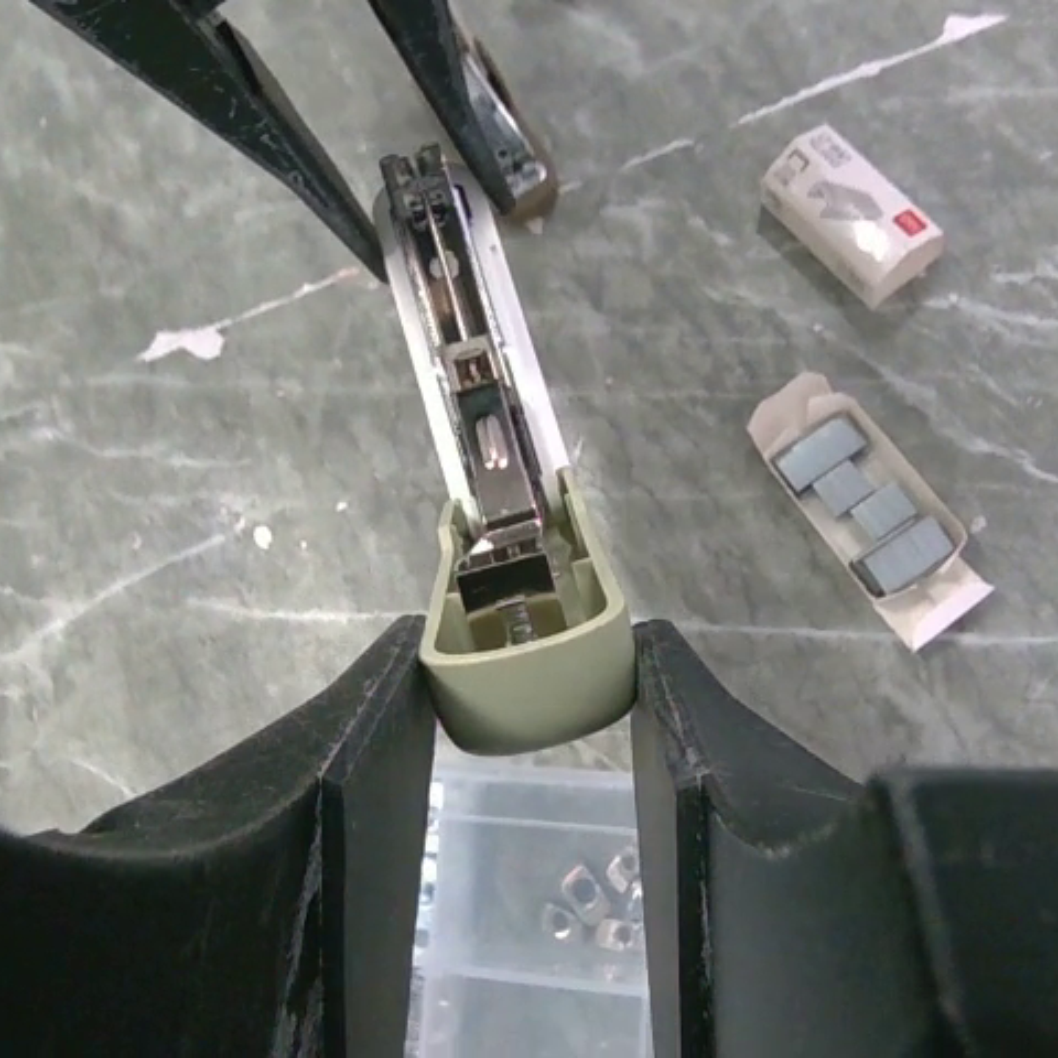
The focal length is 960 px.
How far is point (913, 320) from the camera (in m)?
0.30
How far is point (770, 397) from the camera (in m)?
0.29
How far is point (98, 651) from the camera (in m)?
0.32
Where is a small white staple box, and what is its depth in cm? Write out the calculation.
Position in the image: (843, 208)
Opposite edges: (783, 151), (913, 276)
Span in pixels = sqrt((913 - 783)**2 + (276 - 151)**2) = 180 px
True span ~ 5.7 cm
Depth = focal length * true span / span in pixels = 960 * 5.7 / 180 = 30.4 cm
